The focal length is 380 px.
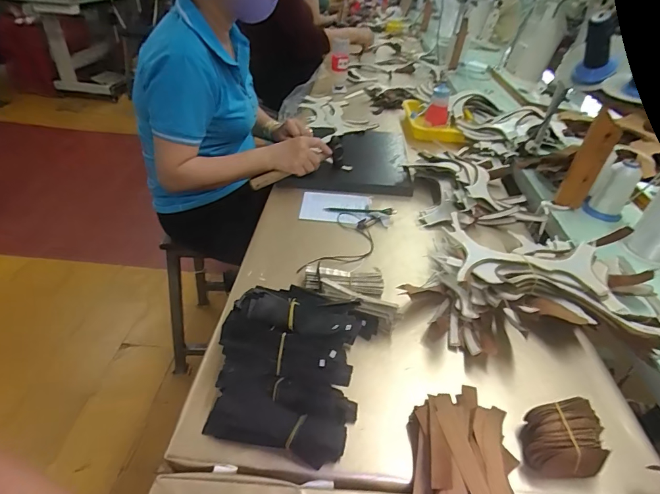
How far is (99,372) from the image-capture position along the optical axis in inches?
48.23

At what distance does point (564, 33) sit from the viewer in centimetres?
128.5

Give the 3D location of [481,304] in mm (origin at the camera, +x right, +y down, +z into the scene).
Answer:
(209, 79, 530)

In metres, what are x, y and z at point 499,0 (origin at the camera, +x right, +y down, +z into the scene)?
(0.784, -1.141, 1.777)

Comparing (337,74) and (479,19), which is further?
(479,19)

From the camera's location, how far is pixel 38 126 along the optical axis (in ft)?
7.32

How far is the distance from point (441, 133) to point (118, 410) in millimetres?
1221

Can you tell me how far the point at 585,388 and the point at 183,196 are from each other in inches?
32.06

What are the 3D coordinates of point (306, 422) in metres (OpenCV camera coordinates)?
(-0.025, 0.184, 0.404)

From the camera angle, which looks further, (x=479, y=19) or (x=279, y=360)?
(x=479, y=19)

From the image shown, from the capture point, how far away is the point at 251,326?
0.46 meters

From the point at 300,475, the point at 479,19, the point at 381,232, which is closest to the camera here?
the point at 300,475

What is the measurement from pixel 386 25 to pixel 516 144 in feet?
5.33

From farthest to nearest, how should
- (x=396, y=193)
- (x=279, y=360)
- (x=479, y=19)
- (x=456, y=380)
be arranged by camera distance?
(x=479, y=19) > (x=396, y=193) > (x=456, y=380) > (x=279, y=360)

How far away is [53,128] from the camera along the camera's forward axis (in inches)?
88.14

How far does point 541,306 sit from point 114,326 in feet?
4.35

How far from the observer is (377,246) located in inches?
27.03

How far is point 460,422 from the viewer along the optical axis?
39.8 cm

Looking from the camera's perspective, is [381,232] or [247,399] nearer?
[247,399]

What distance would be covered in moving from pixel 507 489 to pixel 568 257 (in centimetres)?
37.5

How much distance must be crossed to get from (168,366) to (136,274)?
16.56 inches

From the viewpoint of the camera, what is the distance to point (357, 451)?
1.356ft

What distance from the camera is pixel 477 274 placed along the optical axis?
1.807ft
